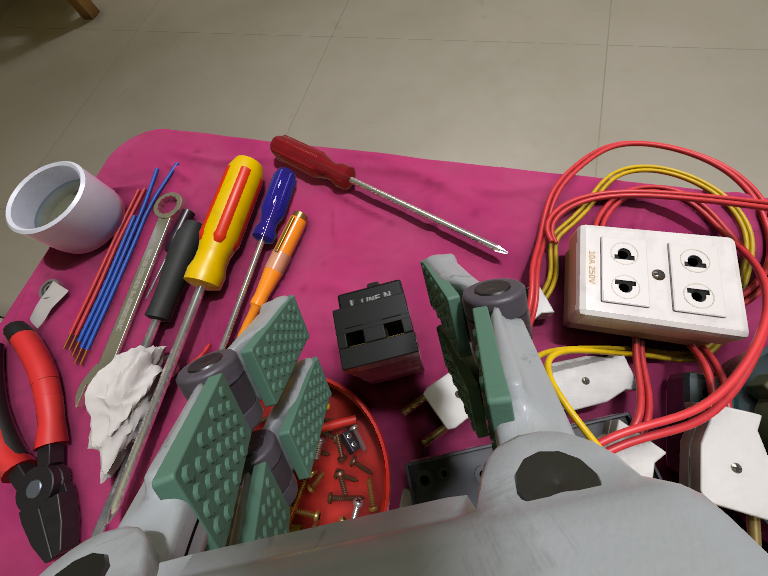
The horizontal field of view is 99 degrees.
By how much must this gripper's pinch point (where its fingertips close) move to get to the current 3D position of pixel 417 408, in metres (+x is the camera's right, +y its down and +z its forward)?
(0.024, 0.047, 0.067)

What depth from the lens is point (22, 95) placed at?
905mm

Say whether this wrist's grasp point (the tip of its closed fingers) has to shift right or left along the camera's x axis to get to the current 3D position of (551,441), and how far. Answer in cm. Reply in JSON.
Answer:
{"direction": "right", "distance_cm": 2.4}

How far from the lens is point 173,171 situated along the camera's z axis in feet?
0.949

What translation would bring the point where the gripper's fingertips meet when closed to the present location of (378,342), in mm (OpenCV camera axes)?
(2, -1, 12)

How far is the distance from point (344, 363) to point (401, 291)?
0.046 m

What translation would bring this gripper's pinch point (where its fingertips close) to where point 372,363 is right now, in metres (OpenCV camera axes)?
(0.000, 0.008, 0.010)

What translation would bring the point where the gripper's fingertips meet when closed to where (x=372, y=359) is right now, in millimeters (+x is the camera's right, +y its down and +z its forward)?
(0, 6, 10)

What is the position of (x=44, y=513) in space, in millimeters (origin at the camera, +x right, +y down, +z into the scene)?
(-197, 131, 192)

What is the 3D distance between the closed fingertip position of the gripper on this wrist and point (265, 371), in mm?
42

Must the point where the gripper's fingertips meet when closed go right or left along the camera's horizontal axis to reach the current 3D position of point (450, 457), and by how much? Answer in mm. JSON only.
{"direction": "right", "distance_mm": 37}

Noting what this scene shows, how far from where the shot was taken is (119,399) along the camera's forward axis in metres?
0.197

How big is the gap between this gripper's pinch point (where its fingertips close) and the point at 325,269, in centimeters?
12.0

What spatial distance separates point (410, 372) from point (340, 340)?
64 mm

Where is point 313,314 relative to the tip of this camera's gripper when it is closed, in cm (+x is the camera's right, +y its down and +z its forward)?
(-4.3, -0.6, 9.7)

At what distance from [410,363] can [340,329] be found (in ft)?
0.131

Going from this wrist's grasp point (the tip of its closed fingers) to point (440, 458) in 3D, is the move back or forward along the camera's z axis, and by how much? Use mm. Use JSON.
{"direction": "forward", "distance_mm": 36}

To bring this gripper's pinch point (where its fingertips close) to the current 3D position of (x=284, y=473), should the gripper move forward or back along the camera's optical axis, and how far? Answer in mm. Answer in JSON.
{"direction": "back", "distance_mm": 26}

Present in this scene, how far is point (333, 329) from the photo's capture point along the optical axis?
218 millimetres

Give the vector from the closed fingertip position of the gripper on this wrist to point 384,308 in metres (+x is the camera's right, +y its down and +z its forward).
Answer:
(0.005, -0.015, 0.017)
